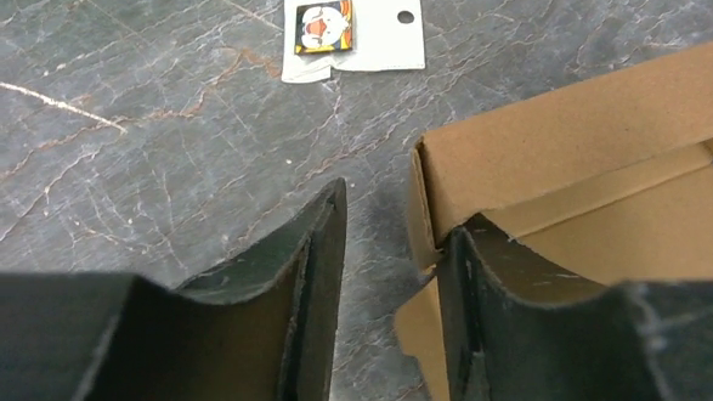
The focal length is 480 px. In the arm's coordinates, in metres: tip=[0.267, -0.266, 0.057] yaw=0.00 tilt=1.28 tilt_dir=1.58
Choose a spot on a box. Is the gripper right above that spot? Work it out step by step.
Box: at (587, 169)
Going straight down, the gripper lands at: (393, 224)
Gap right in the picture ≈ 0.048 m
Gap up in the picture ≈ -0.007 m (measured in the arm's xy plane; from this camera angle, the point appears above the landing spot)
Picture right, in the arm's axes = (cos(yaw), sin(yaw)) = (cos(0.00), sin(0.00)) = (1.000, 0.000)
Picture up, in the arm's axes = (-sin(yaw), cos(yaw)) = (0.000, 1.000)
Move = gap right × picture right + gap up × picture up = 0.048 × (1.000, 0.000) + (-0.007) × (0.000, 1.000) = (0.048, -0.007) m
Target = tip + move = (0.267, -0.266) + (0.048, -0.007) = (0.315, -0.273) m
Distance to move = √(0.048² + (-0.007)²) = 0.049 m
Lined up (within 0.02 m)? 0.049 ≥ 0.02, so no
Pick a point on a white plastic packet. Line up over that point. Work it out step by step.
White plastic packet: at (386, 29)
Going straight down, the gripper lands at: (393, 224)
Gap right in the picture ≈ -0.002 m
Gap up in the picture ≈ 0.086 m
Picture right, in the arm's axes = (cos(yaw), sin(yaw)) = (cos(0.00), sin(0.00)) = (1.000, 0.000)
Picture up, in the arm's axes = (-sin(yaw), cos(yaw)) = (0.000, 1.000)
Move = gap right × picture right + gap up × picture up = -0.002 × (1.000, 0.000) + 0.086 × (0.000, 1.000) = (-0.002, 0.086) m
Target = tip + move = (0.267, -0.266) + (-0.002, 0.086) = (0.265, -0.180) m
Distance to move = √((-0.002)² + 0.086²) = 0.086 m
Lined up to begin with (within 0.02 m)? 0.086 ≥ 0.02, so no
